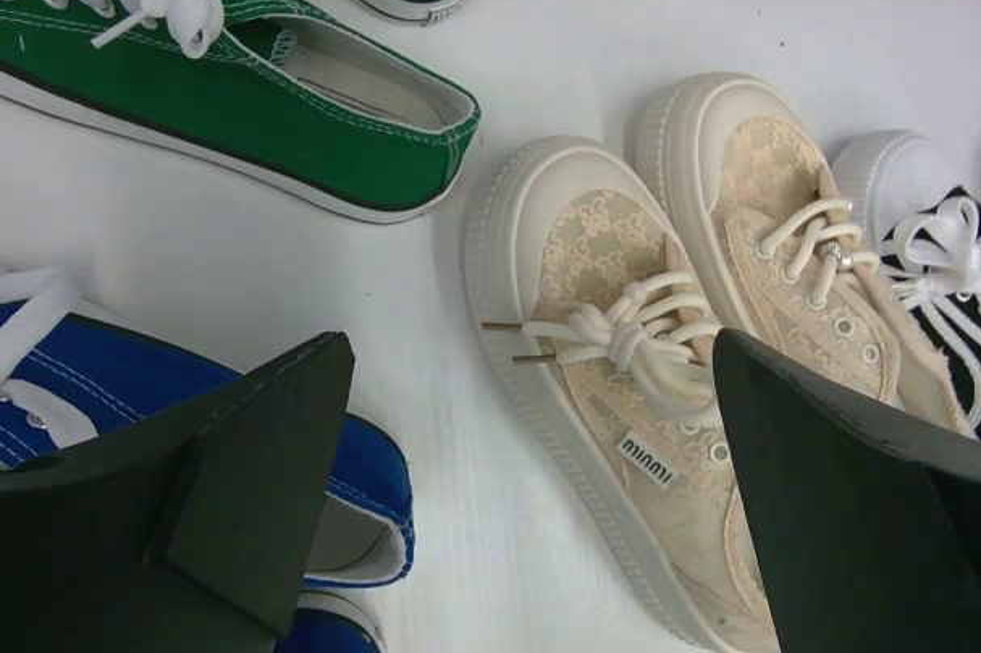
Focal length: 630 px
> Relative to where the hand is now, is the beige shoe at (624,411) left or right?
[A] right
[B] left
A
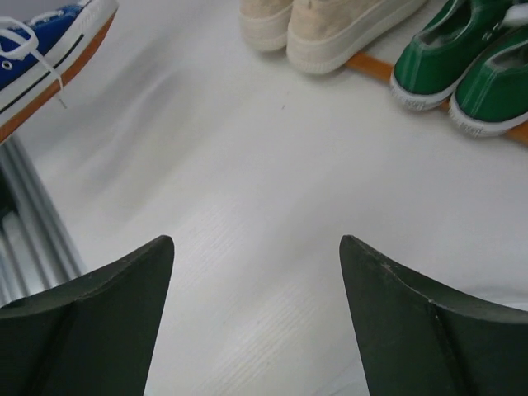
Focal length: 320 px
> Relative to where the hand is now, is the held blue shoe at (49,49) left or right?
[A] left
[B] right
A
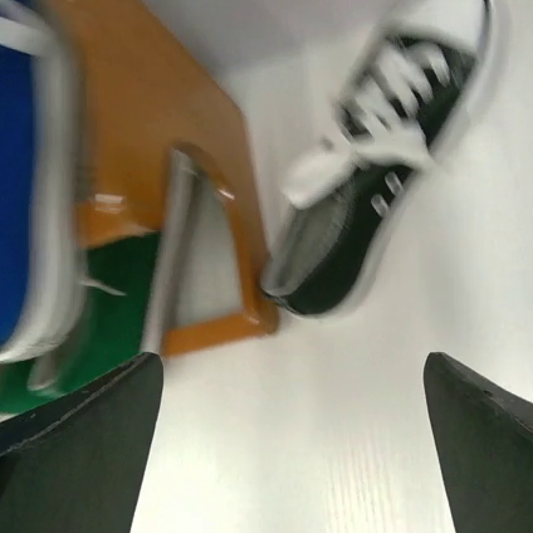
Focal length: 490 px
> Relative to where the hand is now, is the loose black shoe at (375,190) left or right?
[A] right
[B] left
A
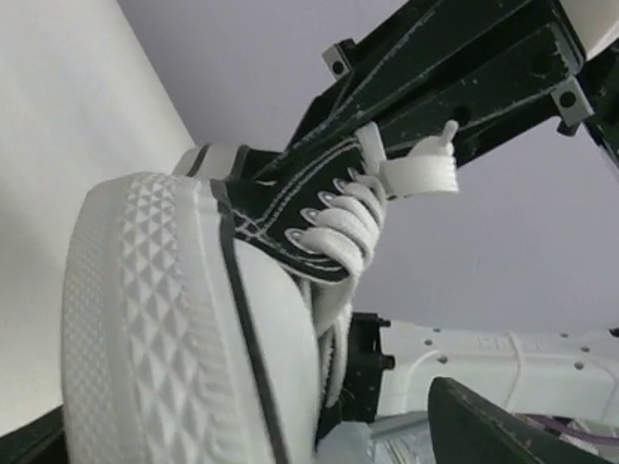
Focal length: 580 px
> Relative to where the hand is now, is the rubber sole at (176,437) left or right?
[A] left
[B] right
A
